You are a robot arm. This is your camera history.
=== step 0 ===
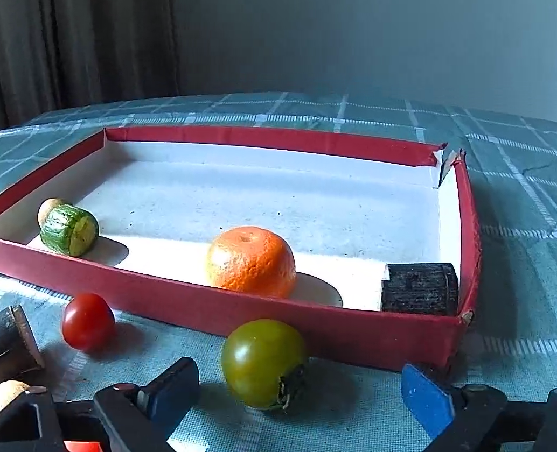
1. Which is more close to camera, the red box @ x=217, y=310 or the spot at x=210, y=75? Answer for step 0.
The red box @ x=217, y=310
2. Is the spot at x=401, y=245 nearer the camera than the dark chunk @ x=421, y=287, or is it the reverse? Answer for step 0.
The dark chunk @ x=421, y=287
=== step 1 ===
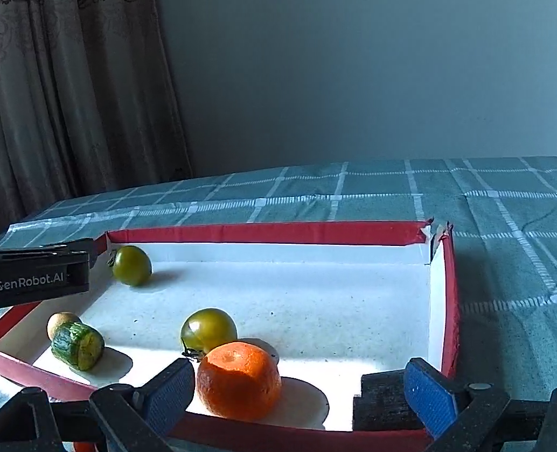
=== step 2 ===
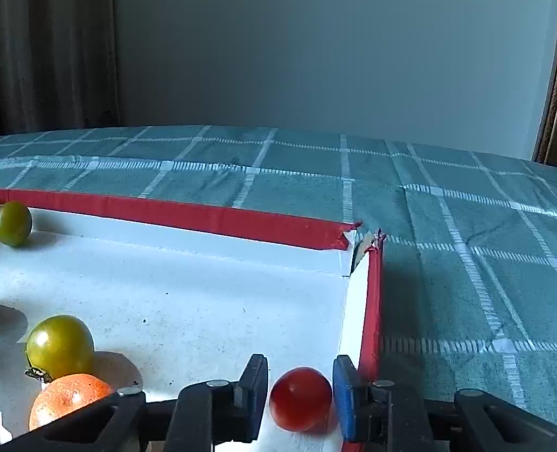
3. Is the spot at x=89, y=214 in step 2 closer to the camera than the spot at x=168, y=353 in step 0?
No
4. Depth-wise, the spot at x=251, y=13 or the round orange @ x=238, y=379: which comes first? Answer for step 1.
The round orange @ x=238, y=379
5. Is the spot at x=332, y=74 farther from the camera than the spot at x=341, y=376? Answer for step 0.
Yes
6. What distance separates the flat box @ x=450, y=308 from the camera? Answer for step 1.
20.4 centimeters
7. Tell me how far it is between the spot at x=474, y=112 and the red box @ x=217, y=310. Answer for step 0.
53.1 centimeters
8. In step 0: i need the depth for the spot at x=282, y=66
114.7 centimeters
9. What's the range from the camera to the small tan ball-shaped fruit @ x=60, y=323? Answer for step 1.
26.2 centimeters
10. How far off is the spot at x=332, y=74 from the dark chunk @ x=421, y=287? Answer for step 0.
104.9 centimeters
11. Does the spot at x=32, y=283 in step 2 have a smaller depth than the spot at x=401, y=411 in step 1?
No
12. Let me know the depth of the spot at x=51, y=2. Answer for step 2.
89.3 centimeters
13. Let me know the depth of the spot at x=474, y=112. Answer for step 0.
53.8 centimeters
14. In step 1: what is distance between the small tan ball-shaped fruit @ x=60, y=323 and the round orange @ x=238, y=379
16.5 centimeters
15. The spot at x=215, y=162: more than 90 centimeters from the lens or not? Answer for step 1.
Yes
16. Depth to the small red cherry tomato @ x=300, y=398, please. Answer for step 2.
13.3 centimeters
